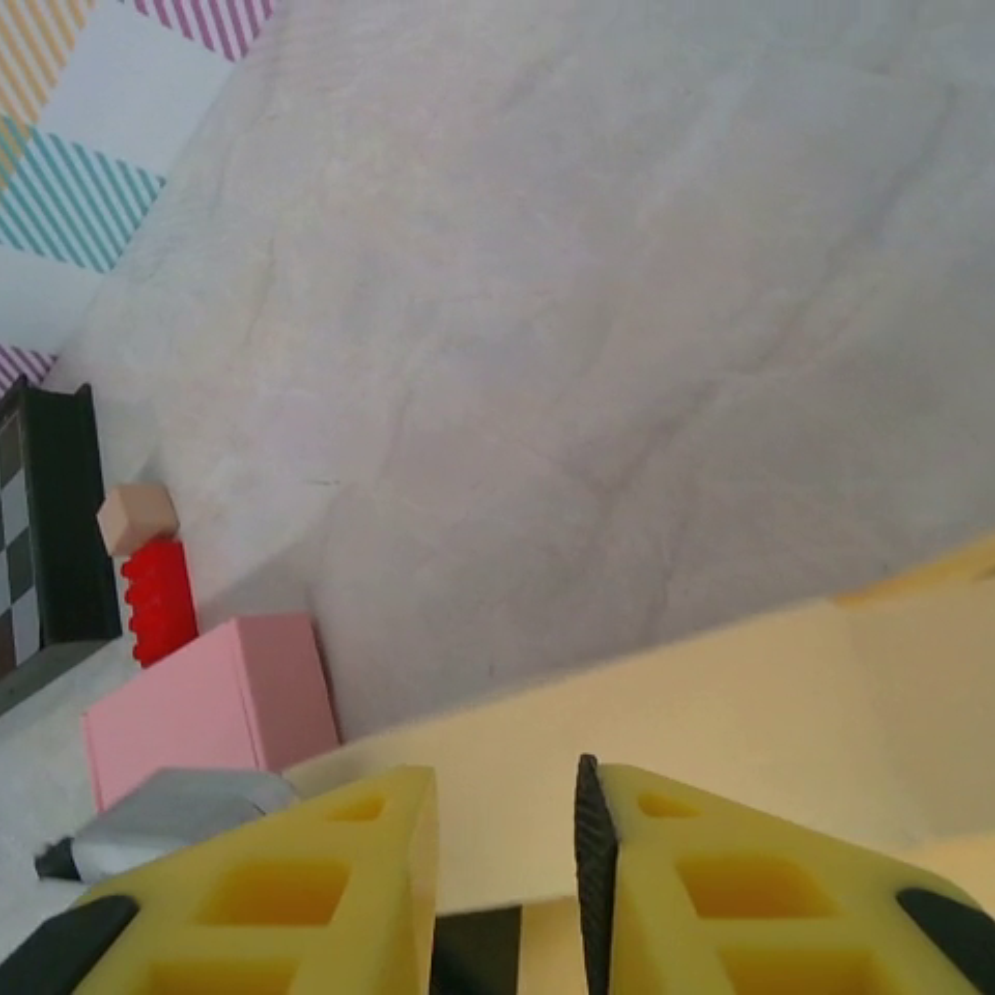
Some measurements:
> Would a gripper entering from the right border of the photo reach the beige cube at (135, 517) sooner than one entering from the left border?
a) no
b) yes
a
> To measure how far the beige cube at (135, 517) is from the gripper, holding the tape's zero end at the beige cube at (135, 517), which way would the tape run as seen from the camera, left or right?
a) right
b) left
a
